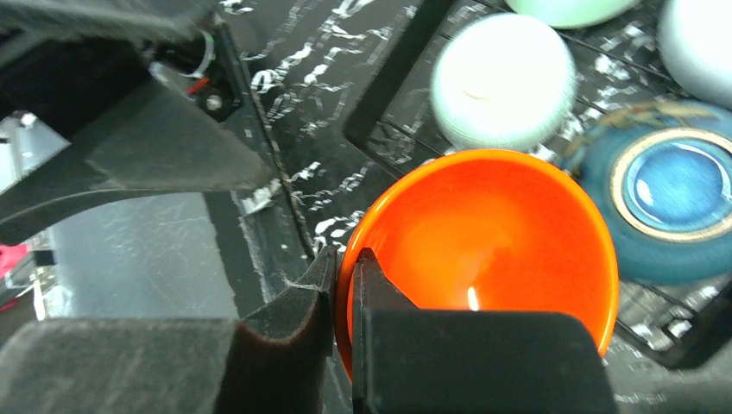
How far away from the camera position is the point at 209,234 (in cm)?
48.0

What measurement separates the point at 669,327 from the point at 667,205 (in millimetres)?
126

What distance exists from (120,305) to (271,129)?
1.207 feet

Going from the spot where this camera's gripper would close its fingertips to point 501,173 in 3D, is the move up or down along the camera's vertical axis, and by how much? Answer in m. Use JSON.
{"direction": "up", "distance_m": 0.032}

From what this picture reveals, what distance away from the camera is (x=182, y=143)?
0.167 metres

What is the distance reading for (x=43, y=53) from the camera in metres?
0.135

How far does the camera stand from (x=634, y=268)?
220 mm

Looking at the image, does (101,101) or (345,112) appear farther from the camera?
(345,112)

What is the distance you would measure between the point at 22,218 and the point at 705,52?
1.197 ft

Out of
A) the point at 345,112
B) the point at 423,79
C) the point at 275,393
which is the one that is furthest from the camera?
the point at 345,112

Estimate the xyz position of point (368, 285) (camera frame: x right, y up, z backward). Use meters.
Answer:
(0.000, -0.020, -0.100)

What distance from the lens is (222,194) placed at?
0.474 m

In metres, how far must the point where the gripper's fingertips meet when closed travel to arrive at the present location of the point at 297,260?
0.279

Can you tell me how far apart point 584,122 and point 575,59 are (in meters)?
0.054

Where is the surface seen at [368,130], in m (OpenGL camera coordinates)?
(0.001, 0.074, -0.345)

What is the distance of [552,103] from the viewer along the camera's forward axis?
26.1cm

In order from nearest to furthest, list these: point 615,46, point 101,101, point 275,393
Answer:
point 275,393, point 101,101, point 615,46

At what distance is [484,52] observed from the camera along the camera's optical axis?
257 millimetres

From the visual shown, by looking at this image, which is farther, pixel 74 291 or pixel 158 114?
pixel 74 291

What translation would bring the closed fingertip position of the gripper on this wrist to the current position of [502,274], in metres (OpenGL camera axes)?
(0.068, -0.011, -0.015)

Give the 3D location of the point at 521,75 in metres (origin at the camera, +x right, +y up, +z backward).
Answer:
(0.104, 0.091, -0.251)

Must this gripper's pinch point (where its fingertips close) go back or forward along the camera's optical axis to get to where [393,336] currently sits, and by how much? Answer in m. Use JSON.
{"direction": "back", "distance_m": 0.117}

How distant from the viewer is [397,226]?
0.526 ft

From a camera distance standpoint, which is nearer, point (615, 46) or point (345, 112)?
point (615, 46)

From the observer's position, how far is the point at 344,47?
0.404 metres

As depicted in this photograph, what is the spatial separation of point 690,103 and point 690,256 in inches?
3.53
